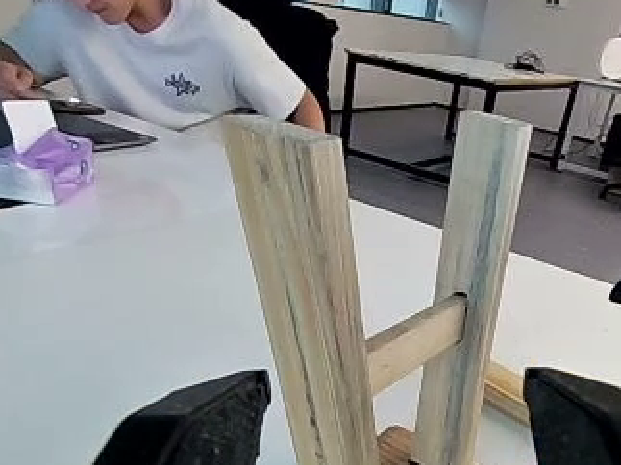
Please tell me the depth of the surface at 312,314 as seen from the camera. Answer in a sentence. -> The camera is separated from the surface at 312,314 by 20.7 cm.
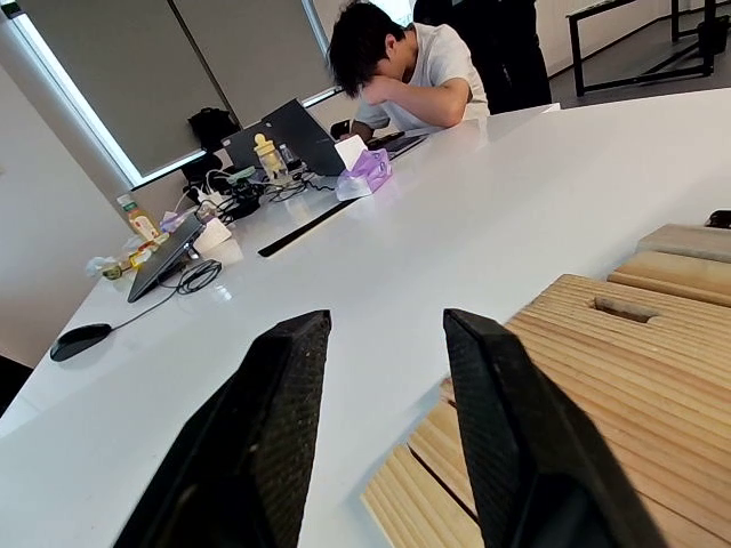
Please tell me the depth of the surface at 403,86 as seen from the camera. Answer in a sentence. -> The camera is separated from the surface at 403,86 by 92.9 cm.
